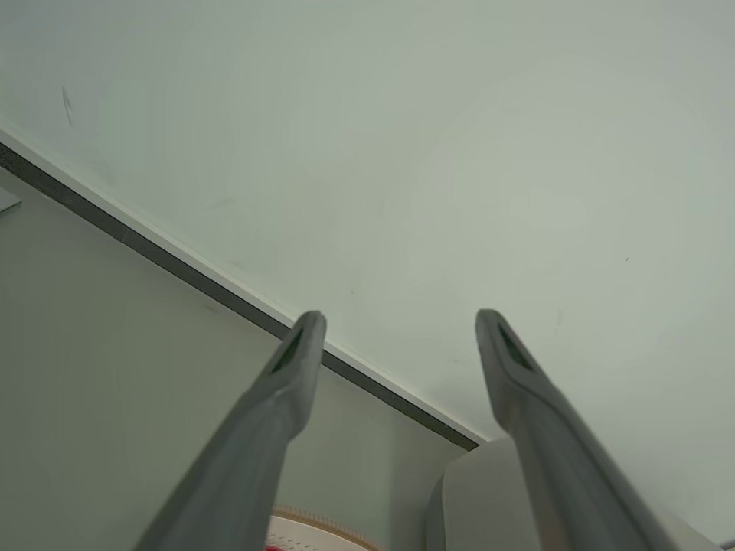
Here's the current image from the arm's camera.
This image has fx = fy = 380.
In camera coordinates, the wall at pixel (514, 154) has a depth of 58.3 cm.
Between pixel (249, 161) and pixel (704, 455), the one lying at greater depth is pixel (704, 455).
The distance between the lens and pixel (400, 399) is 88.7 cm.
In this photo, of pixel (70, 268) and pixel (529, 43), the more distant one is pixel (70, 268).
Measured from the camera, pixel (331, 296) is 74.7 cm away.
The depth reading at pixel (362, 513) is 65.8 cm.
